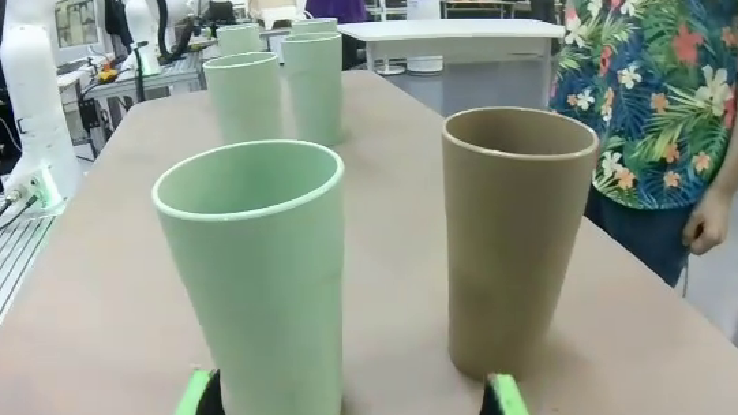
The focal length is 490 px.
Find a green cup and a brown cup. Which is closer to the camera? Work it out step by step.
Green cup: pixel (258, 284), depth ≈ 20.1 cm
Brown cup: pixel (517, 236), depth ≈ 23.6 cm
Depths: 20.1 < 23.6
Answer: green cup
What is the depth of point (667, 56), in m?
0.516
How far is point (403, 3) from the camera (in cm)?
498.8
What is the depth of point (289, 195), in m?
0.264
